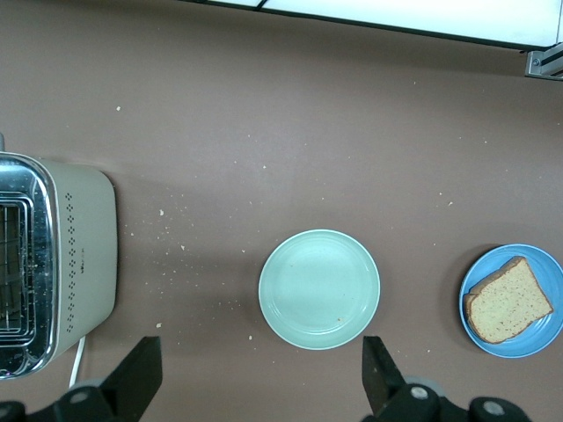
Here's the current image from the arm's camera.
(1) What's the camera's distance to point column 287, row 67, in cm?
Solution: 55.1 centimetres
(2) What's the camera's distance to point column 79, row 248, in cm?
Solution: 41.4 centimetres
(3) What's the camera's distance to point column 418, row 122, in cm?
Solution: 57.2 centimetres
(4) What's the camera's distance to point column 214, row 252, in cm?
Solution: 55.7 centimetres
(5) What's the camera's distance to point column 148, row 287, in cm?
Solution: 55.2 centimetres
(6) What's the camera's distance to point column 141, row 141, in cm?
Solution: 54.0 centimetres
